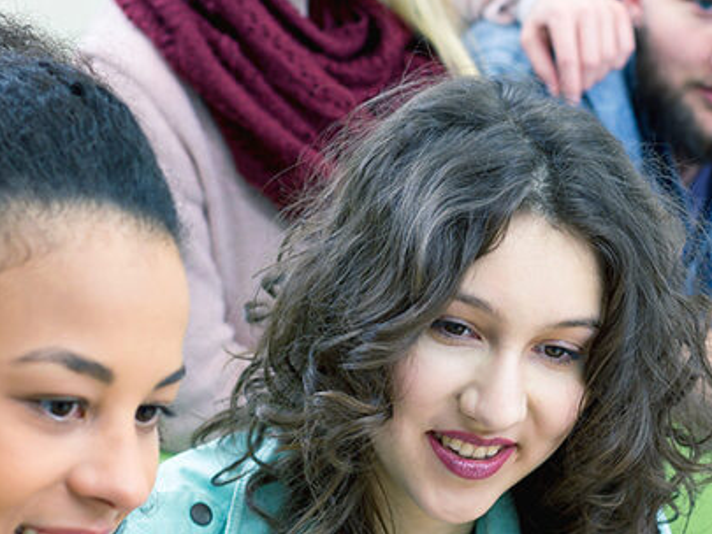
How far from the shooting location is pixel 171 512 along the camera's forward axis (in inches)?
59.4

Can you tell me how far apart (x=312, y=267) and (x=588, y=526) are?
12.6 inches

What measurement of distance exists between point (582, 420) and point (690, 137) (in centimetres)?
77

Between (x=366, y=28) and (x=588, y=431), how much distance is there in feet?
2.71

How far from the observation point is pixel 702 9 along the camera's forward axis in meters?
2.20

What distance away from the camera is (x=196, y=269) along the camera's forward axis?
2.03 meters

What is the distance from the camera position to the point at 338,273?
1.53 metres

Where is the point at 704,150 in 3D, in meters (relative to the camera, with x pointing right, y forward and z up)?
(0.42, 2.21, 0.14)

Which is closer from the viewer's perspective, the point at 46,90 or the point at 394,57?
the point at 46,90

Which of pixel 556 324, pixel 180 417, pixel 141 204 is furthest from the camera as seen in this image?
pixel 180 417

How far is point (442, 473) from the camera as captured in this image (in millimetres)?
1482

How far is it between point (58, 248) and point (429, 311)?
1.62 feet

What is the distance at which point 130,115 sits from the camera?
1.13 metres

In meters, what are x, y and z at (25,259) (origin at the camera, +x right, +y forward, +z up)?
(-0.18, 1.02, 0.00)

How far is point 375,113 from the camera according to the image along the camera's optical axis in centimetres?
216

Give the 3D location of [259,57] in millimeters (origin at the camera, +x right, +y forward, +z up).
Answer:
(-111, 2136, 242)

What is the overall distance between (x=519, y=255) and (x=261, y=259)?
68cm

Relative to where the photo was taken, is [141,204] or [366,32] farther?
[366,32]

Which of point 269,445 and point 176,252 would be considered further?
point 269,445

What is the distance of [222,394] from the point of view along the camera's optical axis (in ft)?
6.49

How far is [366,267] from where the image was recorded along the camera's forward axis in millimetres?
1504

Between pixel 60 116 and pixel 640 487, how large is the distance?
69 centimetres

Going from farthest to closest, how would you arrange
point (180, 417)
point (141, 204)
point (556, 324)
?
point (180, 417), point (556, 324), point (141, 204)
